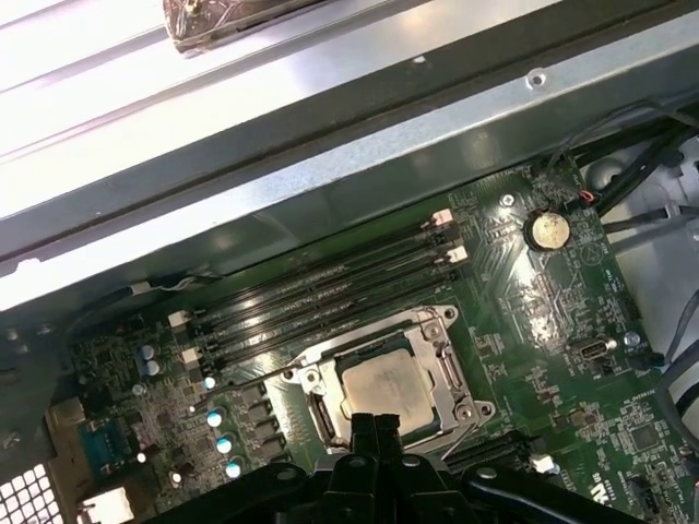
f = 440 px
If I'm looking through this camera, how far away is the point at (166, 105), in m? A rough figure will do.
0.27 meters
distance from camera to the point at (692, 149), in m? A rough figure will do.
0.24 meters
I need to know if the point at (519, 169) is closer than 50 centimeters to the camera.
Yes
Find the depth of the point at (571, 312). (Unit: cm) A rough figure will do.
23 centimeters
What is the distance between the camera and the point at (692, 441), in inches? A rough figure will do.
9 inches
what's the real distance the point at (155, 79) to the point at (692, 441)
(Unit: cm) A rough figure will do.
37 centimeters
